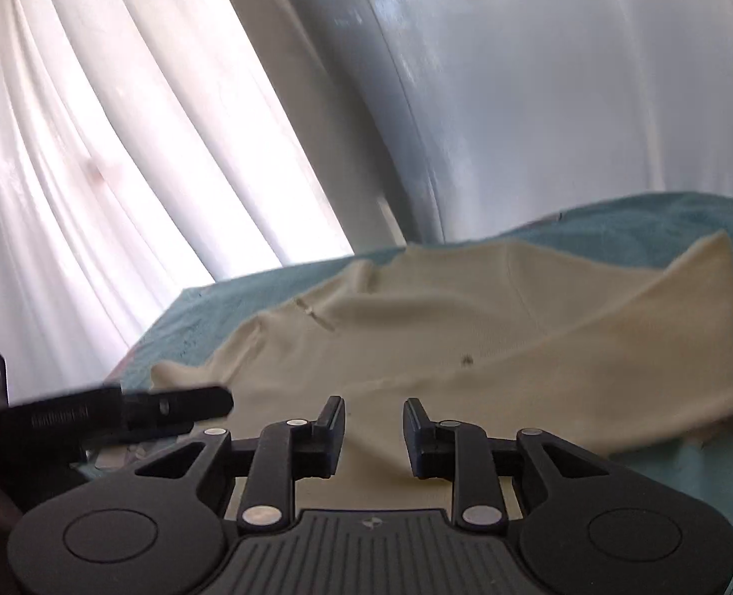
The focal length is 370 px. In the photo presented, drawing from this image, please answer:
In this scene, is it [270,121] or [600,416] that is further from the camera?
[270,121]

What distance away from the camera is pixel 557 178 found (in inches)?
17.85

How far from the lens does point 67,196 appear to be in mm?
655

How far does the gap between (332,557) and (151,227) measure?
34.52 inches

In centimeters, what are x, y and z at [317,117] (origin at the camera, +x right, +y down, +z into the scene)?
(-6.9, -25.4, 47.9)

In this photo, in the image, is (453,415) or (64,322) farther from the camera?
(64,322)

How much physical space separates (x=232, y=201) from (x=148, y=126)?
233 mm

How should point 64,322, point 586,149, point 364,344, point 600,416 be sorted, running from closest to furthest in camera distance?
point 600,416
point 364,344
point 586,149
point 64,322

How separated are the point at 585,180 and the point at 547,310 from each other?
284 millimetres

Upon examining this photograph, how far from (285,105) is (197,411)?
0.45 metres

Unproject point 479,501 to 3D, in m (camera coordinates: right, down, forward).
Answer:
(0.020, 0.037, 0.058)

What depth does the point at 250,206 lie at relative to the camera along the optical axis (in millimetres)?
625

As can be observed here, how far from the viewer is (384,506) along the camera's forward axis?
20.3 centimetres

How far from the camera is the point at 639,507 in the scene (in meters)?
0.05

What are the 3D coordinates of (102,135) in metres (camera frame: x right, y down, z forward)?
(-0.570, -0.361, 0.603)

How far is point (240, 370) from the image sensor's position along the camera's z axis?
0.41m

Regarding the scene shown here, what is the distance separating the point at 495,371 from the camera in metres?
0.26

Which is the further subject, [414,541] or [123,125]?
[123,125]

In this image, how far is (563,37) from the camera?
0.32 metres

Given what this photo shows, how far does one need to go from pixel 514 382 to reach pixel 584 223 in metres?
0.25

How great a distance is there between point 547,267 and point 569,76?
264 mm

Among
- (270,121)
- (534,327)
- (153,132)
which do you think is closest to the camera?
(534,327)

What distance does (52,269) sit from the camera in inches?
25.54
